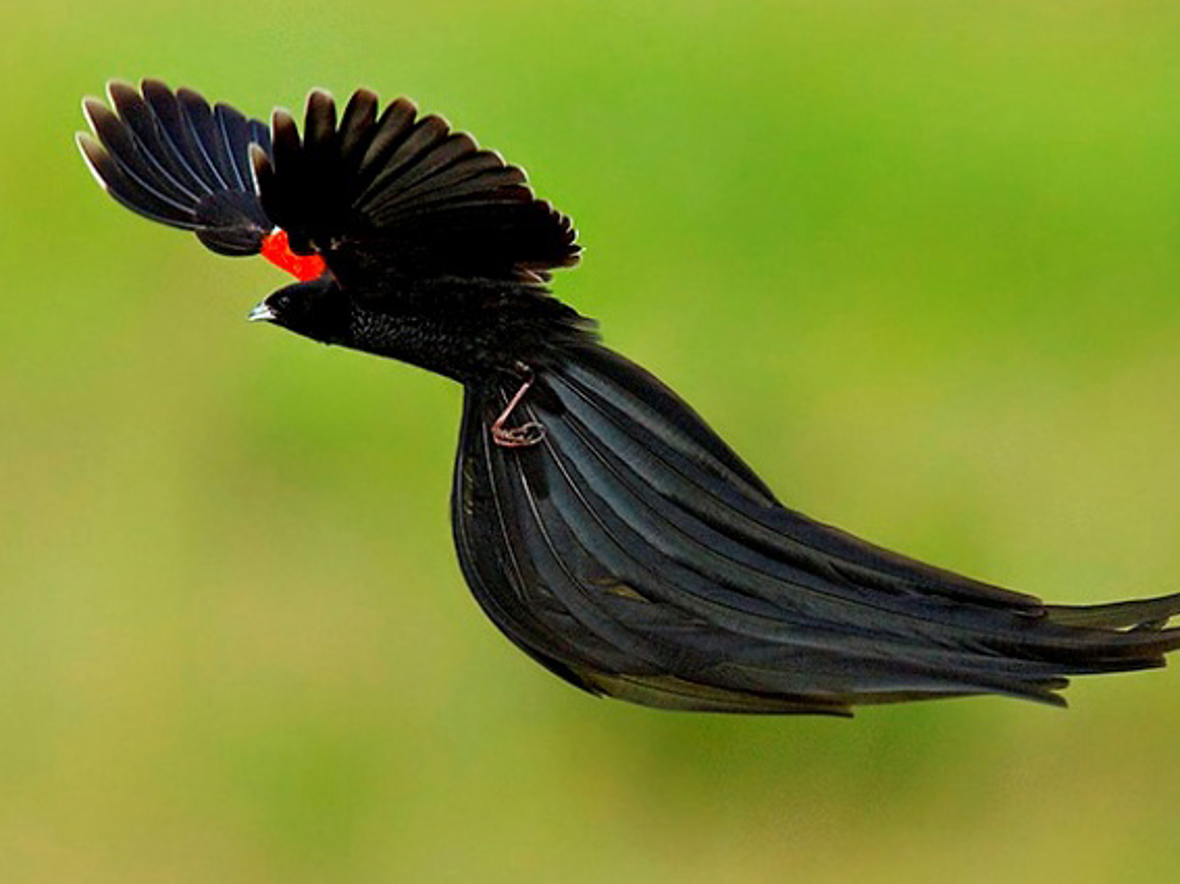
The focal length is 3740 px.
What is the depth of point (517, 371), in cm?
176.9
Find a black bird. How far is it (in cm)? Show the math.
Location: (587, 437)
Edge pixels: (113, 88), (1062, 704)
Apparent span = √((1062 − 113)² + (704 − 88)²) = 1131 px
Real span ≈ 52.0 cm
Depth = focal length × real span / apparent span = 3740 × 52.0 / 1131 = 172.0 cm
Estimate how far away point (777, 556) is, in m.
1.699
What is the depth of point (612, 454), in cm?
174.7
